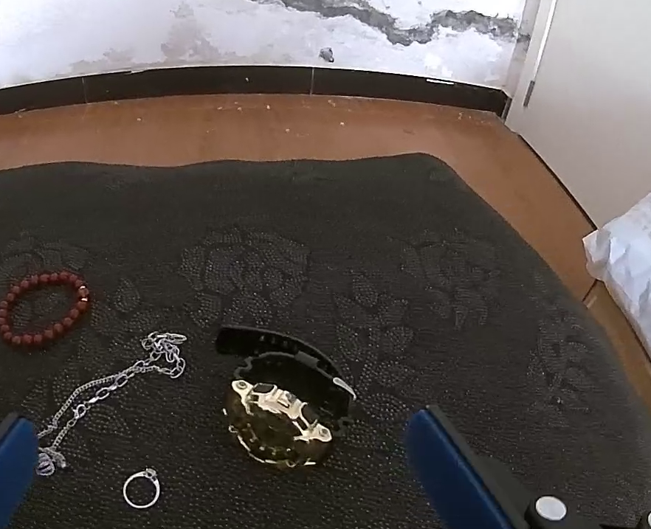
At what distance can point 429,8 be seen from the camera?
1.395m

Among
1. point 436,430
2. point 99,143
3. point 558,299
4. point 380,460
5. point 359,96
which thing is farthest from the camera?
point 359,96

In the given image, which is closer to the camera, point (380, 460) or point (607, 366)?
point (380, 460)

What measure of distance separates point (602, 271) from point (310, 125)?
3.259 ft

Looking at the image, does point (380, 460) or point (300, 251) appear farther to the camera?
point (300, 251)

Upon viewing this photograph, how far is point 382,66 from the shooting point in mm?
1526

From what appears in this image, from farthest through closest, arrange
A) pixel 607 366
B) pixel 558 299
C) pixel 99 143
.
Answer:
pixel 99 143
pixel 558 299
pixel 607 366

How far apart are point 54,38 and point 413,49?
1.244 metres

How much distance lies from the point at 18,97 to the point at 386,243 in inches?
60.38

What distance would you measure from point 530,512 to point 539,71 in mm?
1752

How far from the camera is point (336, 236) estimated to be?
0.354m

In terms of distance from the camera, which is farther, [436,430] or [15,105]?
[15,105]

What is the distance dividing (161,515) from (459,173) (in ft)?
4.335

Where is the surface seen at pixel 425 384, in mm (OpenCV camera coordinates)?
(65, 73, 272)

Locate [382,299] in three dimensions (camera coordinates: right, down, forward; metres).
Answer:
(0.040, 0.024, 0.315)

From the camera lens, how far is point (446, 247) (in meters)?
0.369

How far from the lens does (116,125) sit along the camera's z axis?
4.162ft

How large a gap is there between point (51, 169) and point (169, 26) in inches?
45.06

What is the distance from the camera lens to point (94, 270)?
290 mm

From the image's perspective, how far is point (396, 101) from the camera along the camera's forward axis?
1.626 meters

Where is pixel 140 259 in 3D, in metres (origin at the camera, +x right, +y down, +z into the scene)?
(-0.132, -0.005, 0.305)

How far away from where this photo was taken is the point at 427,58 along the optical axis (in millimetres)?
1531

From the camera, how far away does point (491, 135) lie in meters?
1.584
